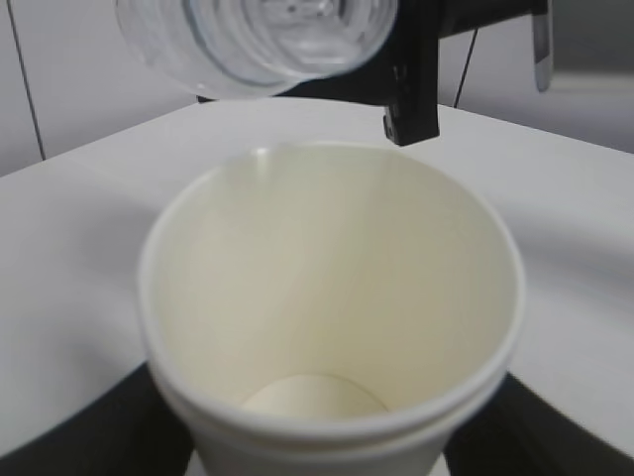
**Is the point at (359, 218) located more distant from the camera compared to the point at (576, 379)? Write 1 for yes and 0 for no.**
0

**what depth is the point at (193, 218) at**
102 millimetres

**how far away is the point at (228, 107) from the camera in this shot**
562 millimetres

**i need the depth for the point at (527, 104)**
664 millimetres

